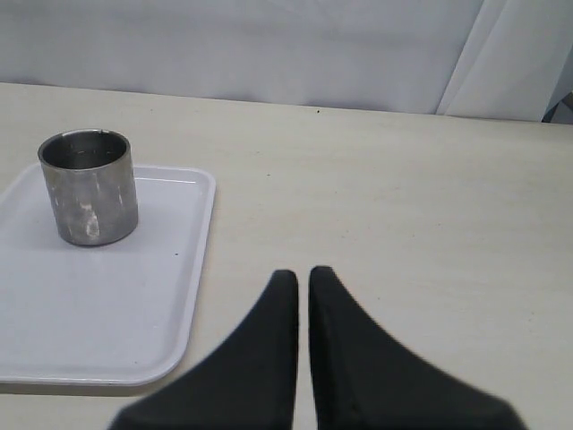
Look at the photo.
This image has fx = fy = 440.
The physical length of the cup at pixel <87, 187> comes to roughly 10.8 cm.
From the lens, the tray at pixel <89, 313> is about 34.0 cm away.
